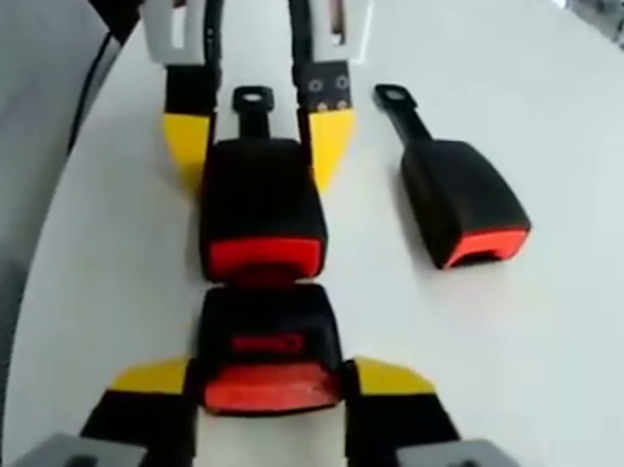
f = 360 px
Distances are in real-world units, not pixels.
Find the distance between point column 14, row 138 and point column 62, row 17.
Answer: around 12.6 cm
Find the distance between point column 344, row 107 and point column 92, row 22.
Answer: around 27.1 cm
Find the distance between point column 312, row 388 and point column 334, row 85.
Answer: around 11.9 cm
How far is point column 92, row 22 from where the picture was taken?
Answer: around 24.4 cm
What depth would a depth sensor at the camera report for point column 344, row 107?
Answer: around 15.1 cm
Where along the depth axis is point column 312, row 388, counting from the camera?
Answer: around 10.8 cm
